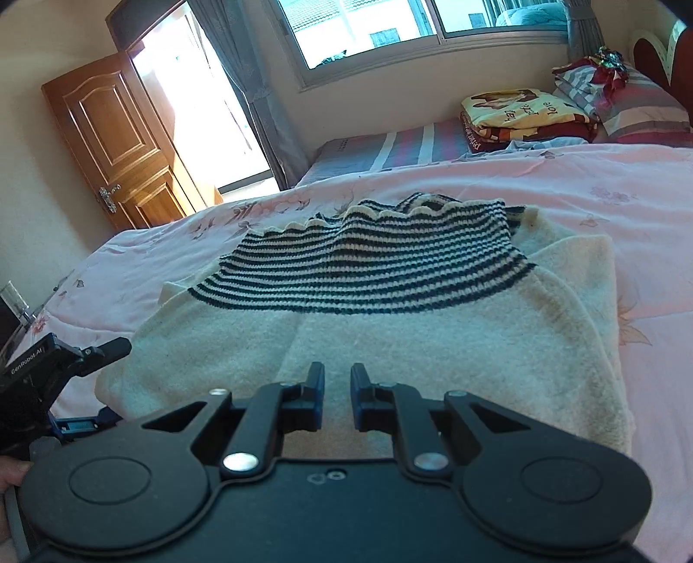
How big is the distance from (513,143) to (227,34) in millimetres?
1568

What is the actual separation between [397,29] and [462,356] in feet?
6.391

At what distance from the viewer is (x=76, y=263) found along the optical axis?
60.99 inches

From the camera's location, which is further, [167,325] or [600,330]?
[167,325]

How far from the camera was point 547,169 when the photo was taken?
0.292 metres

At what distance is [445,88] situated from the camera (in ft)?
4.569

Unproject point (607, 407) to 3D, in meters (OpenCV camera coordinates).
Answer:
(0.127, 0.053, 0.108)

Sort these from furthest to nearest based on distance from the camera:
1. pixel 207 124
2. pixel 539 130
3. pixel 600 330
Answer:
pixel 207 124
pixel 539 130
pixel 600 330

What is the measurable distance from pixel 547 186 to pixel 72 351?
444mm

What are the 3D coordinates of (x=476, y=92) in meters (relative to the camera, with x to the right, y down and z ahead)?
(0.717, -1.065, 1.350)

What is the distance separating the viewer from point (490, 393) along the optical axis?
142 mm

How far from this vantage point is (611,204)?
21.8 cm

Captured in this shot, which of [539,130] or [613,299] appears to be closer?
[613,299]

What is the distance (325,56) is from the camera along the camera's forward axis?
1548 mm

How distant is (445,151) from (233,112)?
7.688ft

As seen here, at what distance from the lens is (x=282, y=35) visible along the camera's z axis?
139.9 cm

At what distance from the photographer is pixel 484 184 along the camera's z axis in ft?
0.983

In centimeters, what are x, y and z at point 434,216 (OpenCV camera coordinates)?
(8.5, -7.1, 27.8)

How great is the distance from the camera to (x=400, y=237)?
27.0 cm

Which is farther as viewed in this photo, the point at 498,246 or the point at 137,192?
the point at 137,192

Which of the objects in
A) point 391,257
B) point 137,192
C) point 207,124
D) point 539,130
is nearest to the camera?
point 391,257

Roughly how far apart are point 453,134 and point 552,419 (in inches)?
57.69

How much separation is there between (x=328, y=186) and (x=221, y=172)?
2593 mm
